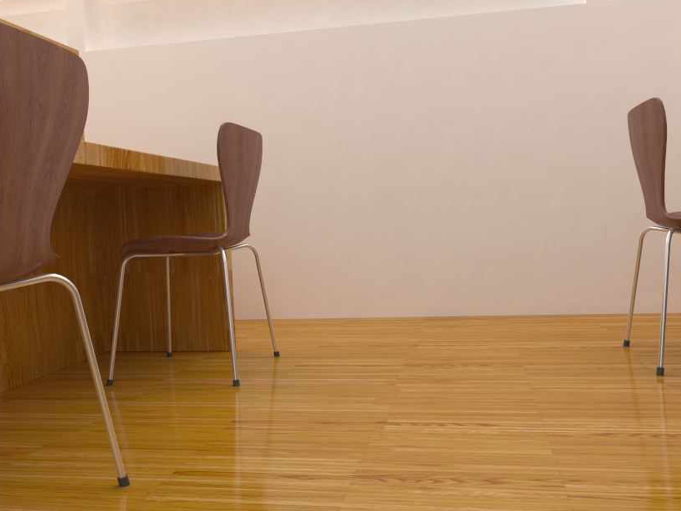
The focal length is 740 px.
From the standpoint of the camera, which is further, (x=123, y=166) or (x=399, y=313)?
(x=399, y=313)

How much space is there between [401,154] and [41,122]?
2.15 m

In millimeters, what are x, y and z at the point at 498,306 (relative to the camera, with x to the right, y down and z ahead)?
(643, 207, 3011)

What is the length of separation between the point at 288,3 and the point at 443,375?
2056 millimetres

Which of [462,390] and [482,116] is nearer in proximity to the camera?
[462,390]

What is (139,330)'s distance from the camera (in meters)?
2.47

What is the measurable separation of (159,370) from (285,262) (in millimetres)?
1104

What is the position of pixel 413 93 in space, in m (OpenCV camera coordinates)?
(0.30, -0.66, 3.02)

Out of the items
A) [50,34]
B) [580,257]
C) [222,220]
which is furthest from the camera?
[50,34]

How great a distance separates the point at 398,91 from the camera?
9.95 ft

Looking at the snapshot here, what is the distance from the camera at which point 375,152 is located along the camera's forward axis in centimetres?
306

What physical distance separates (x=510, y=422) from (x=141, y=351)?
1418 mm

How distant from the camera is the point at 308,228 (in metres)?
3.13

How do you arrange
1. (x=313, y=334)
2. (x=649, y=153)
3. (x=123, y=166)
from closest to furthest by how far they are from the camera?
(x=123, y=166) < (x=649, y=153) < (x=313, y=334)

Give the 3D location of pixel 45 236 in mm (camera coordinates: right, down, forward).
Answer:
(-429, -28, 1059)

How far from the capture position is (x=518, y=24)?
9.63 feet

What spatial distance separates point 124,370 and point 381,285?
4.12ft

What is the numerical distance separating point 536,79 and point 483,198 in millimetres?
507

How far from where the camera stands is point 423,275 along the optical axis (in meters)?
3.06

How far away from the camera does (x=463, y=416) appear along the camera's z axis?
154 cm

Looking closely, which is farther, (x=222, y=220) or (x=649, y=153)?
(x=222, y=220)

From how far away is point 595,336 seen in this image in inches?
96.2

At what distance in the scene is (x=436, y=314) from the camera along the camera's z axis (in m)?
3.06
